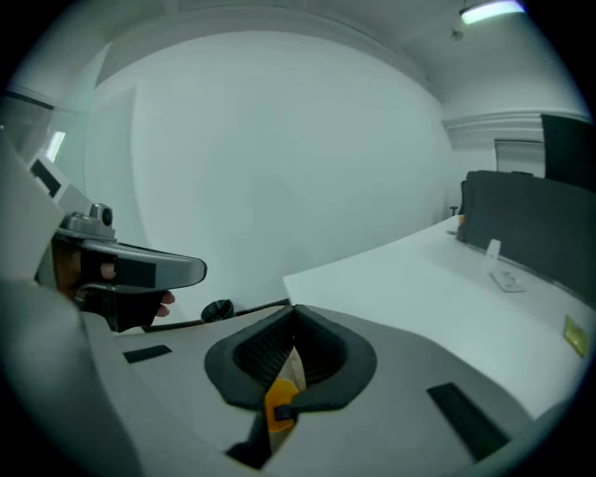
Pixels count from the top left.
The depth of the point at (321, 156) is 0.972 m.
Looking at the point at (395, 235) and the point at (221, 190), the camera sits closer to the point at (221, 190).
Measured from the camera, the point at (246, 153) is 0.822 m away.
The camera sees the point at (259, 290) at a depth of 1.091 m.
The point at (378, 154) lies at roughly 1.080 m from the camera.
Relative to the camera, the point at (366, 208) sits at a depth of 1.196 m.
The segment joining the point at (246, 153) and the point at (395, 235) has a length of 1.647 m.
